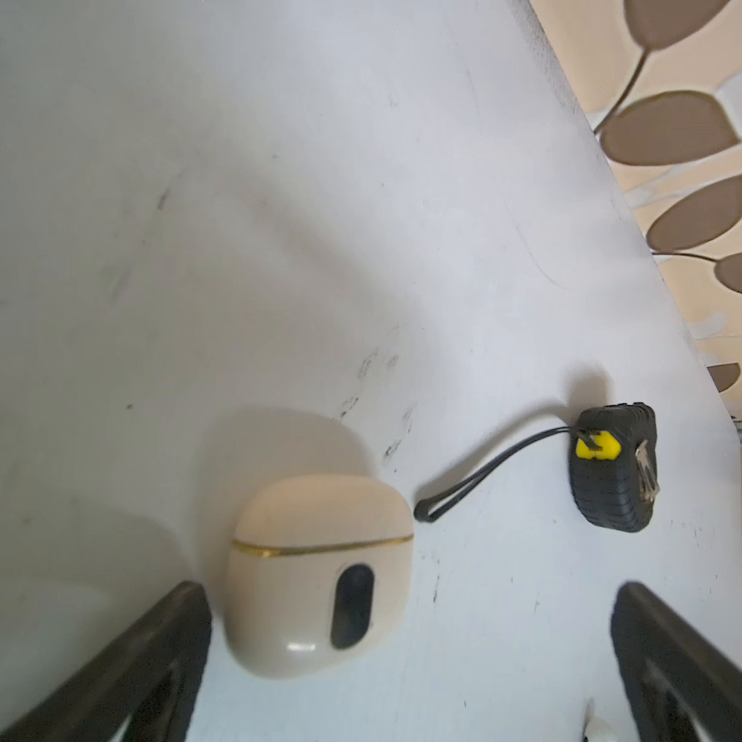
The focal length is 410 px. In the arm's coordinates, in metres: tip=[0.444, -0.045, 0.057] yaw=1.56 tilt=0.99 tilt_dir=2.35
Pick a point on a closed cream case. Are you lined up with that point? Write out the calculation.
Closed cream case: at (315, 572)
Spot straight below the gripper: (357, 592)
Error right in the picture ≈ -0.012 m
Error up in the picture ≈ 0.007 m
Picture right, in the arm's axes = (cos(yaw), sin(yaw)) = (cos(1.56), sin(1.56)) = (0.011, 1.000)
Picture up, in the arm's axes = (-sin(yaw), cos(yaw)) = (-1.000, 0.011)
Move = error right × picture right + error up × picture up = -0.012 × (0.011, 1.000) + 0.007 × (-1.000, 0.011) = (-0.007, -0.012) m
Goal = tip + move = (0.444, -0.045) + (-0.007, -0.012) = (0.437, -0.057) m
Distance to move = √((-0.007)² + (-0.012)²) = 0.014 m
Lined up (within 0.02 m)? 0.014 < 0.02, so yes
